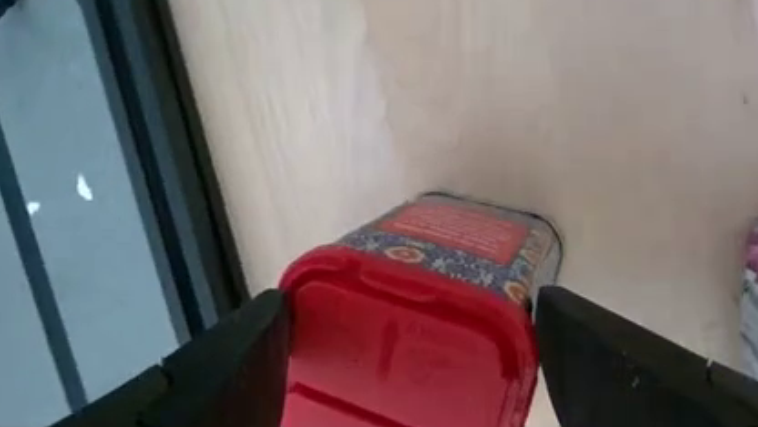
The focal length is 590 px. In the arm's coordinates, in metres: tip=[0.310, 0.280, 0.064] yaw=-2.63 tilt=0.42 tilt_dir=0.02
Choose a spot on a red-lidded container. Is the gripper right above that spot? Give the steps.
Red-lidded container: pixel (412, 354)
Going straight down, the gripper lands at: (409, 307)
Gap right in the picture ~ 0.005 m
Gap up in the picture ~ -0.003 m
Picture right, in the arm's axes = (cos(yaw), sin(yaw)) = (cos(-2.63), sin(-2.63)) = (-0.872, -0.490)
Picture up, in the arm's axes = (-sin(yaw), cos(yaw)) = (0.490, -0.872)
Move = gap right * picture right + gap up * picture up = 0.005 * (-0.872, -0.490) + (-0.003) * (0.490, -0.872) = (-0.006, 0.000) m
Target = tip + move = (0.310, 0.280) + (-0.006, 0.000) = (0.304, 0.280) m
Distance to move = sqrt((-0.006)**2 + 0.000**2) = 0.006 m
Lined up (within 0.02 m)? 0.006 < 0.02, so yes
